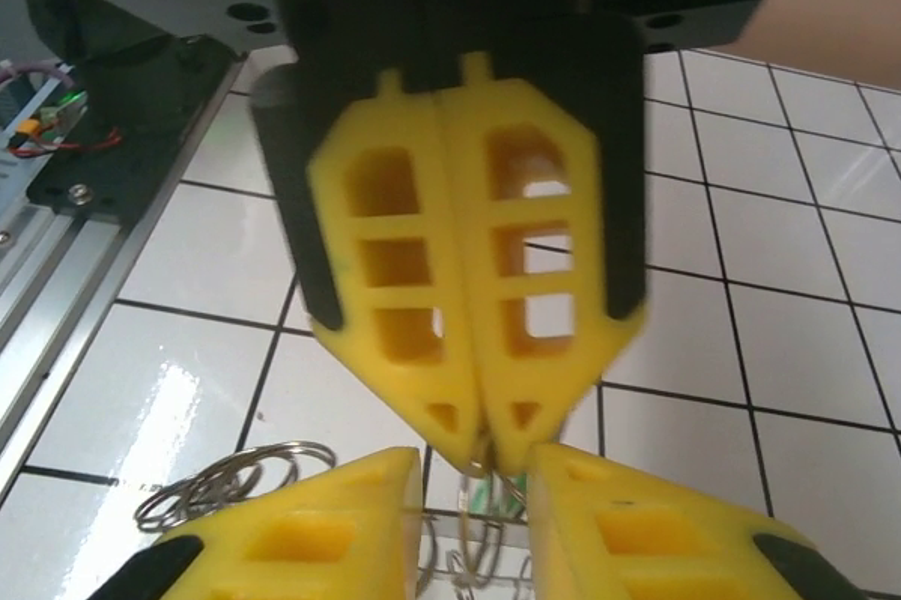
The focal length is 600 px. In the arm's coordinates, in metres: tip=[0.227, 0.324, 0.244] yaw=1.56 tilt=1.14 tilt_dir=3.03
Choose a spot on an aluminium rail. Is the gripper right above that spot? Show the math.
Aluminium rail: pixel (42, 254)
Going straight down, the gripper lands at: (476, 478)
Gap right in the image ≈ -0.218 m
Gap up in the image ≈ 0.198 m
Image right, in the arm's axes = (cos(yaw), sin(yaw)) = (cos(1.56), sin(1.56)) = (0.011, 1.000)
Image up, in the arm's axes = (-sin(yaw), cos(yaw)) = (-1.000, 0.011)
Move = gap right · image right + gap up · image up = -0.218 · (0.011, 1.000) + 0.198 · (-1.000, 0.011) = (-0.200, -0.216) m
Target = tip + move = (0.227, 0.324) + (-0.200, -0.216) = (0.027, 0.108) m
Length of the move = √((-0.200)² + (-0.216)²) = 0.294 m
Lined up (within 0.02 m)? 0.294 ≥ 0.02, so no
